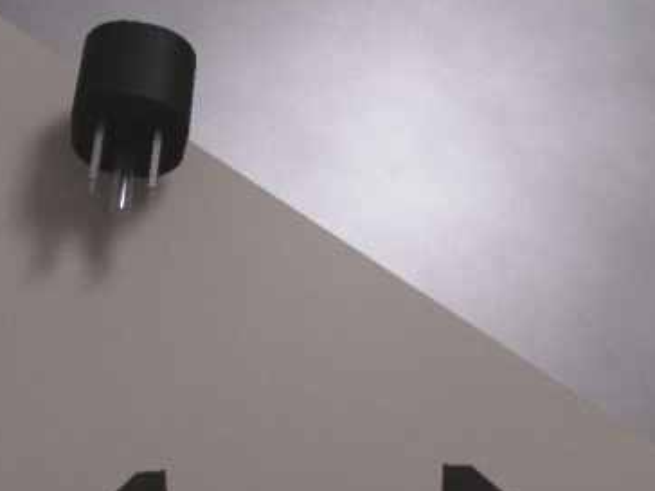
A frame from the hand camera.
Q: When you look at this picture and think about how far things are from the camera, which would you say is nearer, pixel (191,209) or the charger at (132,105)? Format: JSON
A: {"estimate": "charger at (132,105)"}
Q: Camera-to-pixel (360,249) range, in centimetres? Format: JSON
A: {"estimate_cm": 20.6}
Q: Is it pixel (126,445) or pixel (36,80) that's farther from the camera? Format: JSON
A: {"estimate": "pixel (36,80)"}
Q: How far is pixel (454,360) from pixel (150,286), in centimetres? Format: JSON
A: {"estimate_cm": 7.8}
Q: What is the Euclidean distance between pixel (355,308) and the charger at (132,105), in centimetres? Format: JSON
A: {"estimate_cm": 7.5}
